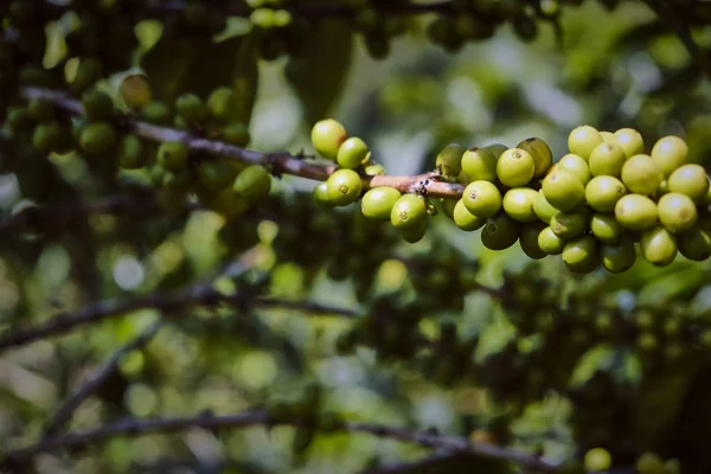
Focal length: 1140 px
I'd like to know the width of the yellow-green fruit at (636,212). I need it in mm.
13 millimetres.
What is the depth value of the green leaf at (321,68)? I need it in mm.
586 millimetres.
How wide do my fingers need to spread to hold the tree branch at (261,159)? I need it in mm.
4 millimetres.
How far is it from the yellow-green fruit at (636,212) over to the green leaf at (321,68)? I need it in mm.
280 millimetres.
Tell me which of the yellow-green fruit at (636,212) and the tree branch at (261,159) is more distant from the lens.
The tree branch.
